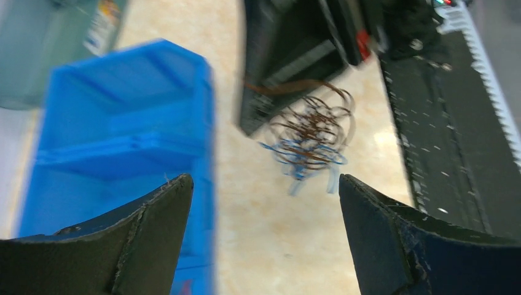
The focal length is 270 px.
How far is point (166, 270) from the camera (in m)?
0.111
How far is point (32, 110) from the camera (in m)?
0.567
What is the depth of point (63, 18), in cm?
63.4
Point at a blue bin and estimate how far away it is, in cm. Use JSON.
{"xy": [145, 120], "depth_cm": 47.8}
